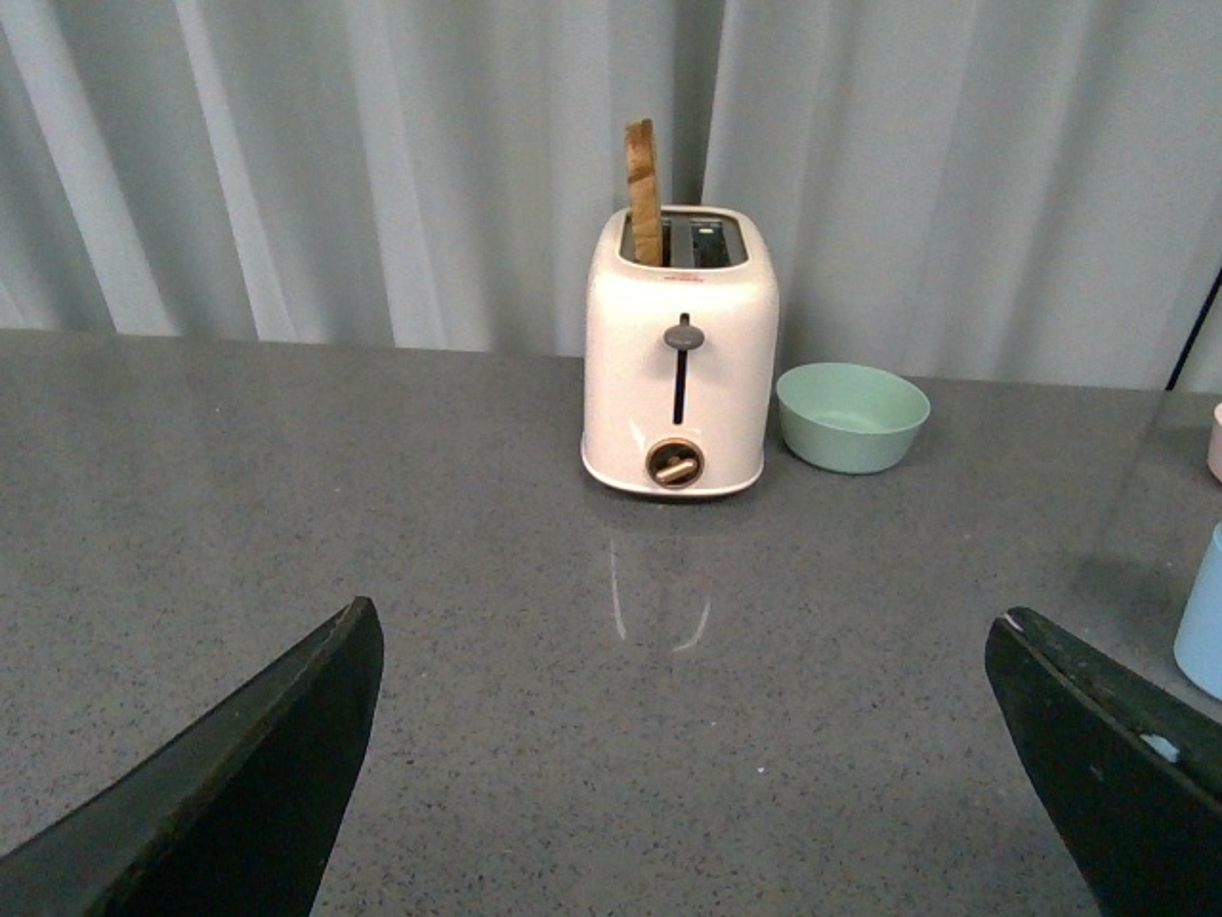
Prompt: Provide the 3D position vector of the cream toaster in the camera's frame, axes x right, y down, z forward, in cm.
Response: [4.3, -8.2, 46.1]

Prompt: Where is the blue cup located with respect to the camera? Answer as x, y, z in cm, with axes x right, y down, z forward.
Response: [32.2, 9.4, 41.3]

